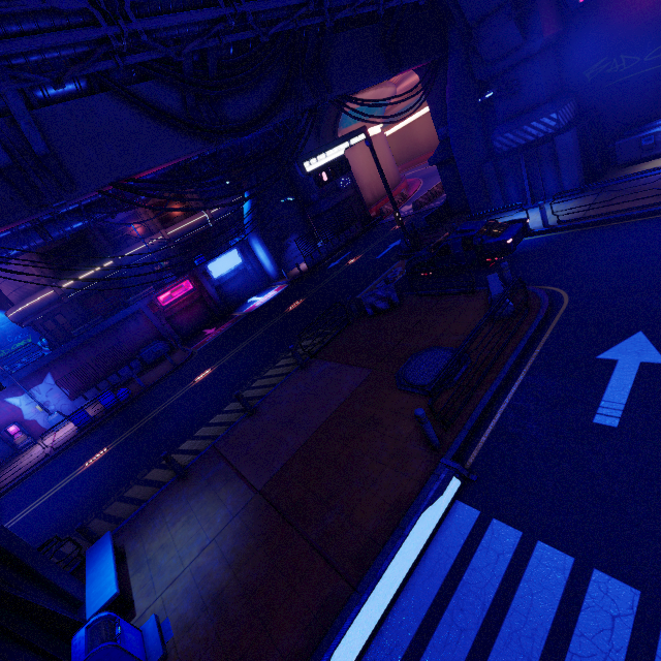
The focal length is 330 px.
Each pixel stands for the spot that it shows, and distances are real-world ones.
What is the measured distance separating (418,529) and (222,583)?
13.9ft

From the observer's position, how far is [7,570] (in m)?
7.01

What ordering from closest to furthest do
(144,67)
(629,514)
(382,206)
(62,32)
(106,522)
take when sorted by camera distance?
1. (629,514)
2. (62,32)
3. (144,67)
4. (106,522)
5. (382,206)

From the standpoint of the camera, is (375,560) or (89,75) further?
(89,75)

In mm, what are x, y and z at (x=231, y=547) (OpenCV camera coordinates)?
(-2231, 4918, 7477)

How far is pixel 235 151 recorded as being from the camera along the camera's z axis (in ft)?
82.3

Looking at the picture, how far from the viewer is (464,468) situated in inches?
257

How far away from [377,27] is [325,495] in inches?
730

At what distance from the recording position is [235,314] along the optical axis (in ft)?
94.8

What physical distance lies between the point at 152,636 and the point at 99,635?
102 cm

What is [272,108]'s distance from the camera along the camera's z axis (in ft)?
38.3

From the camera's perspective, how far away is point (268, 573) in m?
6.53

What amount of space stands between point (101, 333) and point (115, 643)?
24927mm

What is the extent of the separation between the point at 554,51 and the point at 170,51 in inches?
675

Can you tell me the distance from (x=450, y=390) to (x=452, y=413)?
31.6 inches

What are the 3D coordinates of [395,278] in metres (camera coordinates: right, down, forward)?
(3.49, -2.82, 17.86)

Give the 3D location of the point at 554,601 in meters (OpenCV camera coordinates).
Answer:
(3.01, 3.65, 4.45)

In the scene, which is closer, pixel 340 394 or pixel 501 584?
pixel 501 584

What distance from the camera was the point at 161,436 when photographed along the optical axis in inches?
582

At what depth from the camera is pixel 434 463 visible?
22.5ft

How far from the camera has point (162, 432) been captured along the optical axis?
49.5 ft

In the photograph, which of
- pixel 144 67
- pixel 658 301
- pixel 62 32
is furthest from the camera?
pixel 144 67
